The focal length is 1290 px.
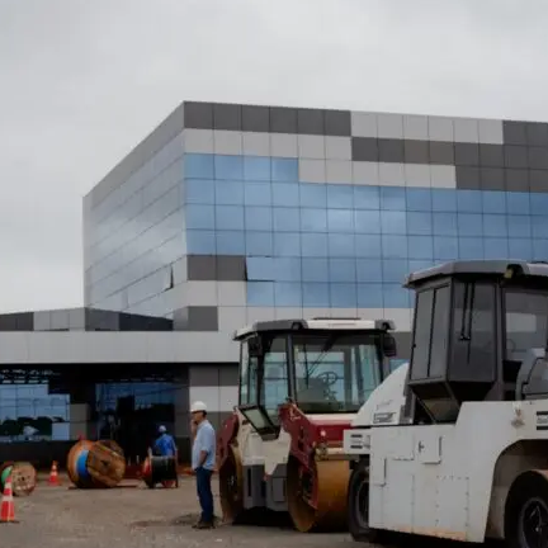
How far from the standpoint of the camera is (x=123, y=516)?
22780 mm

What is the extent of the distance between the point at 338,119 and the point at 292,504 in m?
38.5

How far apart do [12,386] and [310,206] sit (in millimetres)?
23660

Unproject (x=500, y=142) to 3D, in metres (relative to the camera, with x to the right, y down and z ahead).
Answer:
(10.07, -5.83, 57.22)

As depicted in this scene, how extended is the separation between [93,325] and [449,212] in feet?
57.8

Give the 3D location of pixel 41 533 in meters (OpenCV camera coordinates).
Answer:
(-3.39, 3.78, 18.70)

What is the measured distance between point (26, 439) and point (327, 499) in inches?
2156

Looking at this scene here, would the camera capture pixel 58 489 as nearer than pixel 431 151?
Yes

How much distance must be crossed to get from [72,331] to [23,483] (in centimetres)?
2190

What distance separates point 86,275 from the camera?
7232cm

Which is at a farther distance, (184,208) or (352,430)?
(184,208)

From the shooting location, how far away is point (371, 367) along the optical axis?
18.7 meters

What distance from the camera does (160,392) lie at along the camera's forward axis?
57.9 meters

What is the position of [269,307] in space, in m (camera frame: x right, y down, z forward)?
(-0.18, 1.40, 53.55)

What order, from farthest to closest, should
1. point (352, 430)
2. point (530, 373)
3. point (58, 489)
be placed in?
1. point (58, 489)
2. point (352, 430)
3. point (530, 373)

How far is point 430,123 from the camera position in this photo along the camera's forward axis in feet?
185

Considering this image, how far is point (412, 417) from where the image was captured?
14.5 meters

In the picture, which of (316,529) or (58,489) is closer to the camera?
(316,529)

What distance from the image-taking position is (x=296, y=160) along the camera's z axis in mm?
54539

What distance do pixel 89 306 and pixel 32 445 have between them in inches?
366

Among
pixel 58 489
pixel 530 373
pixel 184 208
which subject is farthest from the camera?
pixel 184 208

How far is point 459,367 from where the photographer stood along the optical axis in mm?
13254

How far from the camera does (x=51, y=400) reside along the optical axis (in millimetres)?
69260
